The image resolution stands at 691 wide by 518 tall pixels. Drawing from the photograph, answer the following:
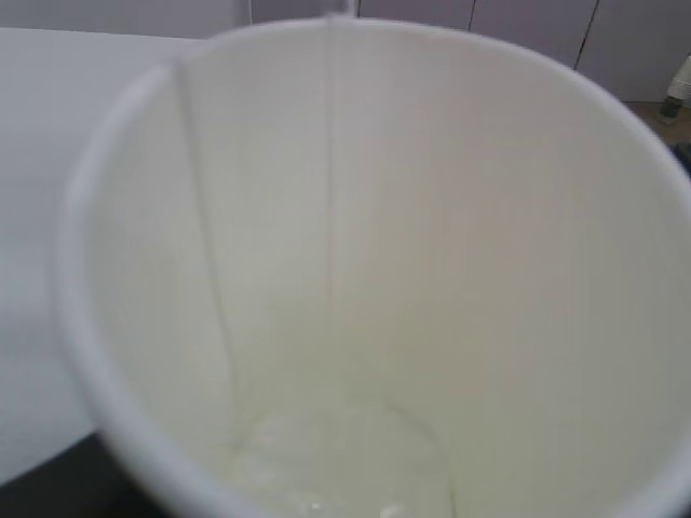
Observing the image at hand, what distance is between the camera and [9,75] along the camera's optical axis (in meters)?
0.419

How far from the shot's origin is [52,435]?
0.201m

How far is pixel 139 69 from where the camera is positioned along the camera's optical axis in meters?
0.438

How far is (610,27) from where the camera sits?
161.5 cm

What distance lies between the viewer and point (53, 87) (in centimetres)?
40.7

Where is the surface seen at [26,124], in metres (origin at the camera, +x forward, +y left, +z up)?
(0.366, 0.218, 0.080)

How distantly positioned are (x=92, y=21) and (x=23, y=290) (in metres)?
0.430

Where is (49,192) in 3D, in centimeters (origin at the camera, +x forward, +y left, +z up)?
(31.2, 17.3, 2.9)

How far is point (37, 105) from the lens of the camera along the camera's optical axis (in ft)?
1.269

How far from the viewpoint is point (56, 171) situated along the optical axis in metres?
0.329

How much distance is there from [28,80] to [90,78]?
4.4cm

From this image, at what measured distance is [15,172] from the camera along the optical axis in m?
0.325

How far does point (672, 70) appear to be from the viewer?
5.700 feet

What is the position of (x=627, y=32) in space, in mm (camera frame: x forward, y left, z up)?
(1631, -859, 635)
